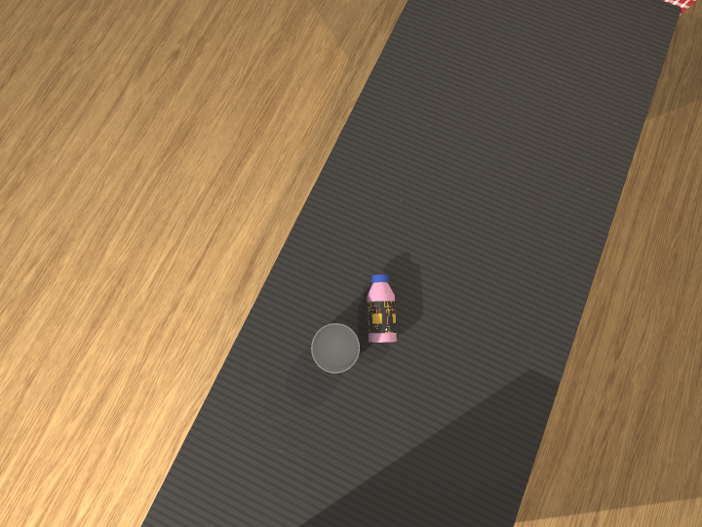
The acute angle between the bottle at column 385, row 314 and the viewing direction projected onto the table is 1 degree.
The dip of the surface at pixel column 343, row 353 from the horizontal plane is 0 degrees.
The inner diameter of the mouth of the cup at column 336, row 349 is 7.4 cm.
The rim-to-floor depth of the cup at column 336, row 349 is 7.3 cm.
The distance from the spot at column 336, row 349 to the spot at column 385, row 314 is 11.3 cm.
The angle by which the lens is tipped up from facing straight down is 11 degrees.
